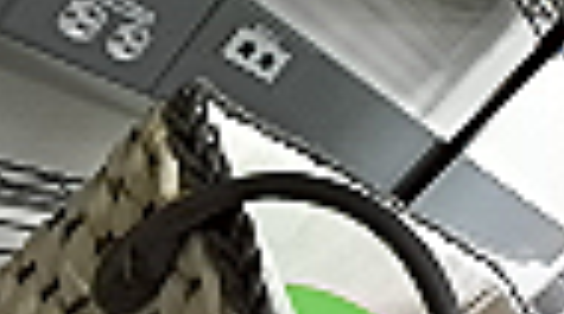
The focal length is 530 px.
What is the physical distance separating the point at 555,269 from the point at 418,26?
1.323 meters

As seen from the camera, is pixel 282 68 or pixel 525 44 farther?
pixel 525 44

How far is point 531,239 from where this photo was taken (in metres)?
1.240

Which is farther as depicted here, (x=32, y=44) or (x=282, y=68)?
(x=282, y=68)

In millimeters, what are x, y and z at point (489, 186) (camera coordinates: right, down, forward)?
(382, 55, 945)

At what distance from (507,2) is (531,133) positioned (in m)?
0.336

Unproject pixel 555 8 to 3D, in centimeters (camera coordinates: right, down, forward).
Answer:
(34.0, -18.5, 62.2)

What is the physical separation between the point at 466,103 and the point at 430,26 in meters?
0.199

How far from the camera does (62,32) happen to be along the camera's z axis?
16.79 inches

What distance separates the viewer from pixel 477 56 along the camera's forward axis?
0.756 meters

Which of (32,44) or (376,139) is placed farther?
(376,139)

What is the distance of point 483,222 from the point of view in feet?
3.365

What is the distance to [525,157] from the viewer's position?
1.008 metres

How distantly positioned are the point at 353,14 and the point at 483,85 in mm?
320

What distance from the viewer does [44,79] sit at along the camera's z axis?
496 millimetres

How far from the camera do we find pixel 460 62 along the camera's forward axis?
2.458ft

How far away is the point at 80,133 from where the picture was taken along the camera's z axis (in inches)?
21.63
